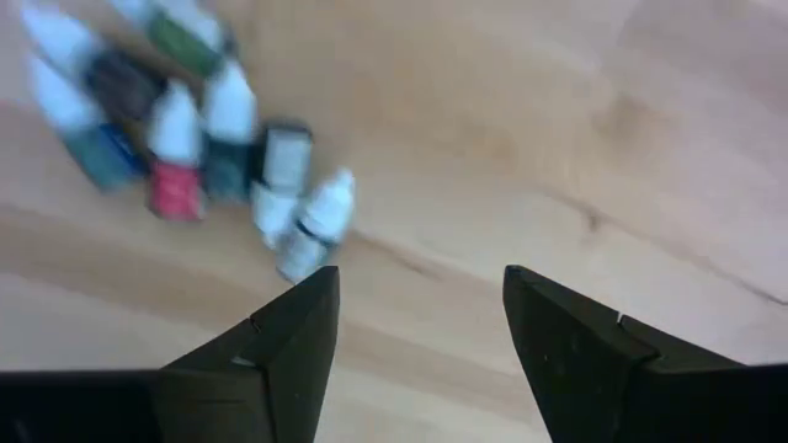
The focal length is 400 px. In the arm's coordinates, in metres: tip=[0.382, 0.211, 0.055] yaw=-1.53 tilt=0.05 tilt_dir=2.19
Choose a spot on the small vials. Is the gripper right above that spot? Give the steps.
Small vials: pixel (179, 133)
Going straight down, the gripper lands at: (423, 207)
Gap right in the image ≈ -0.087 m
Gap up in the image ≈ 0.033 m
Image right, in the arm's axes = (cos(yaw), sin(yaw)) = (cos(-1.53), sin(-1.53)) = (0.041, -0.999)
Image up, in the arm's axes = (-sin(yaw), cos(yaw)) = (0.999, 0.041)
Move = gap right × image right + gap up × image up = -0.087 × (0.041, -0.999) + 0.033 × (0.999, 0.041) = (0.029, 0.088) m
New position = tip + move = (0.382, 0.211) + (0.029, 0.088) = (0.411, 0.299) m
Distance to move = √(0.029² + 0.088²) = 0.093 m
Lined up (within 0.02 m)? 0.093 ≥ 0.02, so no
